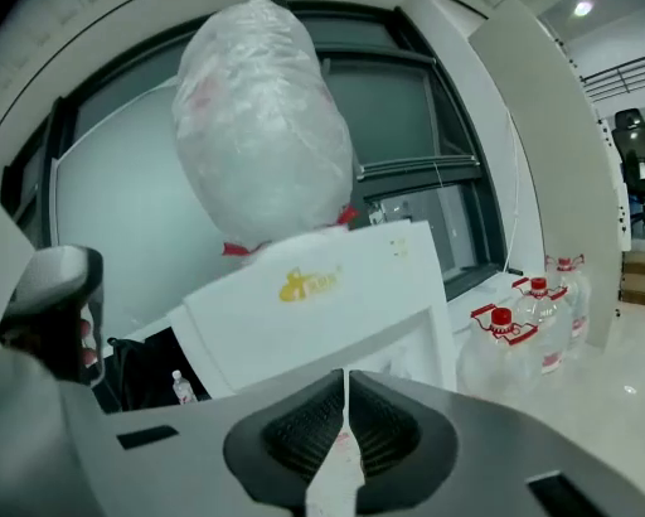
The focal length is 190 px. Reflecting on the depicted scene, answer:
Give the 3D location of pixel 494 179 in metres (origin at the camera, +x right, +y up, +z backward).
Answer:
(1.062, 0.526, -0.883)

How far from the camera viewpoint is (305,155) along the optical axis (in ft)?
0.649

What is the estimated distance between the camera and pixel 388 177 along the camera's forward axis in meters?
0.821

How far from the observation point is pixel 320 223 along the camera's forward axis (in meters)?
0.262

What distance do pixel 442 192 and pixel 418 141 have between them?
0.407 meters

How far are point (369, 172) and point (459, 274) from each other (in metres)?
0.955

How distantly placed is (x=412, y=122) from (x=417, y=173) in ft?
1.660

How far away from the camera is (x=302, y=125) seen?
0.190m

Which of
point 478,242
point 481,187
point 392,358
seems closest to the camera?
point 392,358

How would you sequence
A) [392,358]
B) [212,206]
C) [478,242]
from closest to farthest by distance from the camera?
[392,358] < [212,206] < [478,242]

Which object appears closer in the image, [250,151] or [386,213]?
[250,151]

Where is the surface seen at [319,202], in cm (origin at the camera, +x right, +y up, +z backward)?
(-0.4, 6.9, -23.1)

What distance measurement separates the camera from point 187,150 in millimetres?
234

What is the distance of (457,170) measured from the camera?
0.895m

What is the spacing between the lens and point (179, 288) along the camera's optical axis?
797 millimetres

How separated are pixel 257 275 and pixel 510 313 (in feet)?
2.184

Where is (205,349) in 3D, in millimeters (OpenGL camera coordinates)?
(-121, -90, -169)

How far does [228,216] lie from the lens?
0.259m

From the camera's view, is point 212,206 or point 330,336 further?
point 212,206

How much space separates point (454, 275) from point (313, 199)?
1.327 metres

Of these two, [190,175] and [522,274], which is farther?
[522,274]

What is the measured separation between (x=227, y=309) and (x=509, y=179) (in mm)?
1437

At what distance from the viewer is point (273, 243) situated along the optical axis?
0.263 meters
